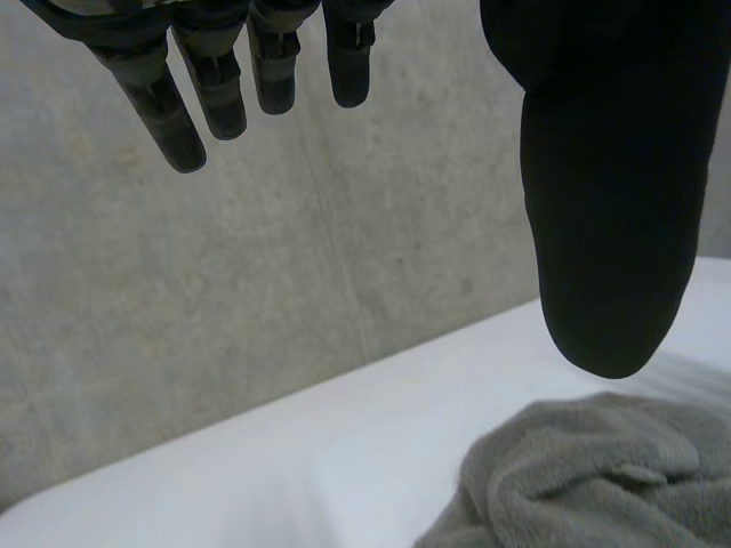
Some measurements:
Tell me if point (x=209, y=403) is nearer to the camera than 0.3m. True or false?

false

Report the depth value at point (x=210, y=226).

64.9cm, roughly.

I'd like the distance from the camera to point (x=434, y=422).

Somewhere near 53.9cm.

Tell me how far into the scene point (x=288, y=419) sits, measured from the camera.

It's roughly 64.8cm from the lens.

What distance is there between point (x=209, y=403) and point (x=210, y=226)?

My estimate is 26.9cm.

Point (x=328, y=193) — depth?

Its depth is about 69.8cm.

